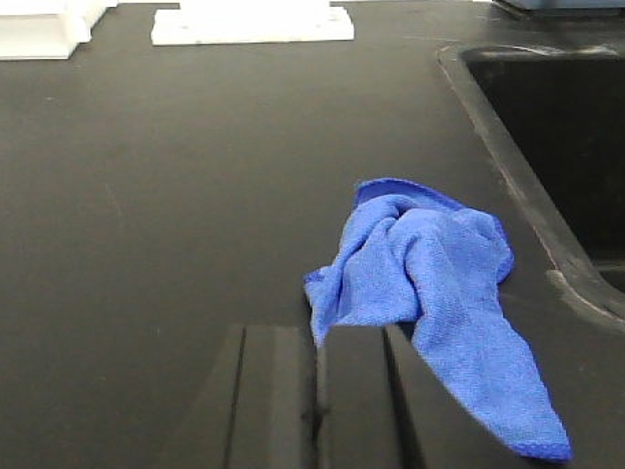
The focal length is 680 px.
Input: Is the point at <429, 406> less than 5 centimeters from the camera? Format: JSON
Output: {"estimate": false}
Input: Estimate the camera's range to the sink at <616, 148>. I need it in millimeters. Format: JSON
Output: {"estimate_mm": 753}
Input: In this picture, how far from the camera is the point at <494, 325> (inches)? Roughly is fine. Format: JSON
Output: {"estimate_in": 12}
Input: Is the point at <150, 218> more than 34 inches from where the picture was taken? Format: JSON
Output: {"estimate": false}
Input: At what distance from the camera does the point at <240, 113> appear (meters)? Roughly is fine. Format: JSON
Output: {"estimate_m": 0.58}
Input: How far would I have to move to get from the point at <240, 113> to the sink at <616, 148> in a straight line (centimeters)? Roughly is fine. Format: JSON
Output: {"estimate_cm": 44}
